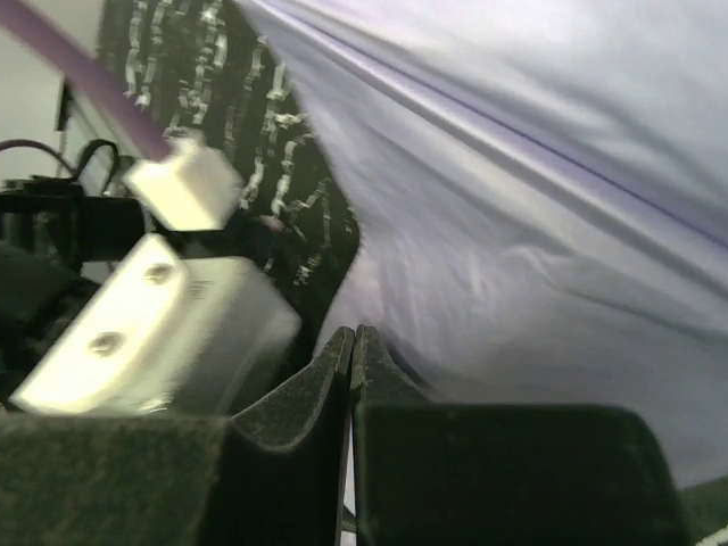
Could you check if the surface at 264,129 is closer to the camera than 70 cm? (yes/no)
yes
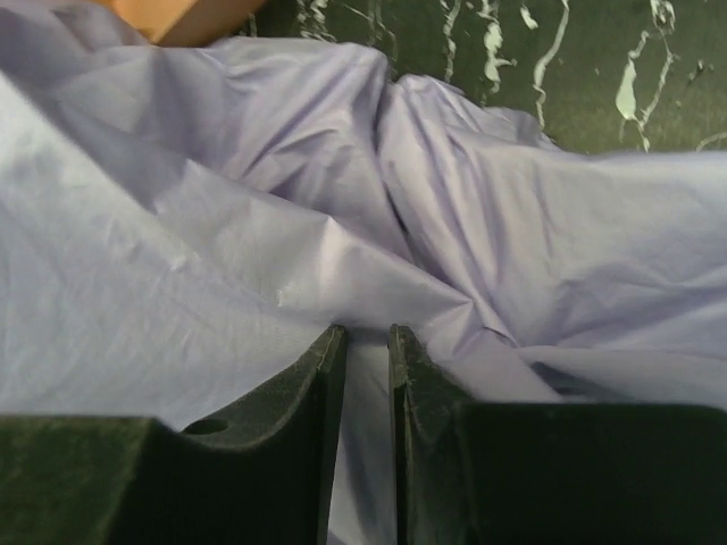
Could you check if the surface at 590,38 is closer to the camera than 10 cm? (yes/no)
no
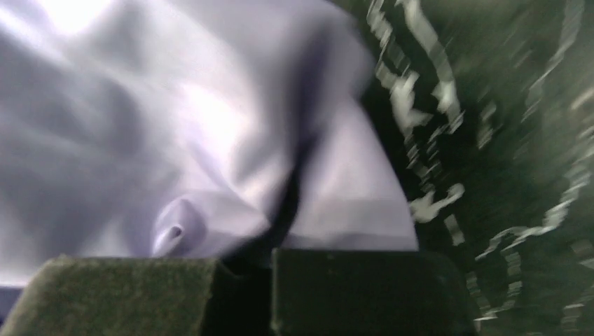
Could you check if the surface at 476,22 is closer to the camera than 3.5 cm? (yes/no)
no
